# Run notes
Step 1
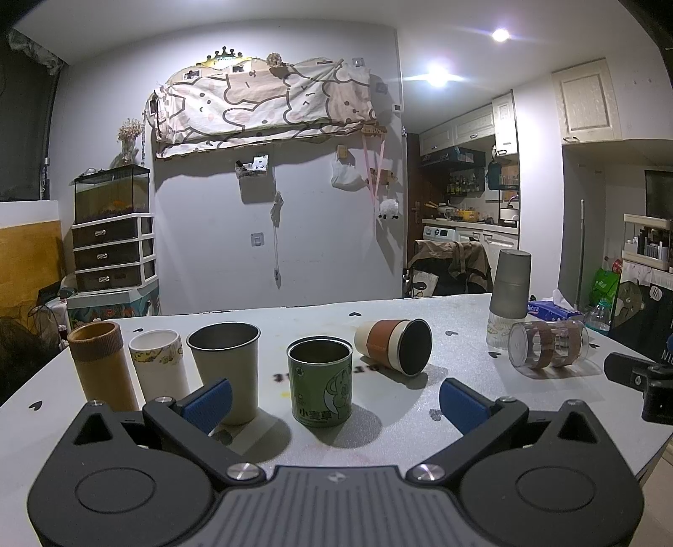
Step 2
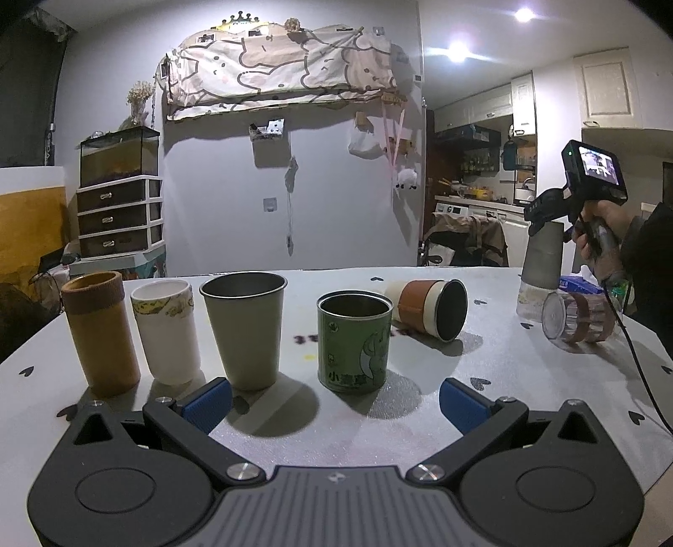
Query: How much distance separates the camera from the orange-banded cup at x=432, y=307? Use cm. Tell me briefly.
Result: Approximately 36.4 centimetres.
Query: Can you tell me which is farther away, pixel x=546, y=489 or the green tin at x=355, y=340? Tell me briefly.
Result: The green tin at x=355, y=340 is further away.
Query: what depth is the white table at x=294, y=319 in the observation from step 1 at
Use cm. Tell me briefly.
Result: The camera is 67.4 centimetres from the white table at x=294, y=319 in the observation from step 1.
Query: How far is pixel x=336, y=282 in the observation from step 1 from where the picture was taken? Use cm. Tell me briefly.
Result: Its depth is about 138.7 centimetres.
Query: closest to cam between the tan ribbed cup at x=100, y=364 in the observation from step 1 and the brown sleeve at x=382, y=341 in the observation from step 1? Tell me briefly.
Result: Closer: the tan ribbed cup
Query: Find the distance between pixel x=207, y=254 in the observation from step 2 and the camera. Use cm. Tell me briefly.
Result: Around 123.4 centimetres.
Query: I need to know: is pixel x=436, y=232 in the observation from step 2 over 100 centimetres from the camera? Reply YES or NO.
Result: YES
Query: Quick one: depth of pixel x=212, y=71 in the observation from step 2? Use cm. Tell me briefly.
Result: It's roughly 92.2 centimetres from the lens.
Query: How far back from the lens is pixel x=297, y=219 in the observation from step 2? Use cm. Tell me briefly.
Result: It's 124.6 centimetres away.
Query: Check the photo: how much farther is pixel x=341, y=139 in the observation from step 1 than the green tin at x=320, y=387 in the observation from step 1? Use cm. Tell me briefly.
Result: About 88.5 centimetres further away.
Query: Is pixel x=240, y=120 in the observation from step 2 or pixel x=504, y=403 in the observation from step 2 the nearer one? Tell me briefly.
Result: pixel x=504, y=403 in the observation from step 2
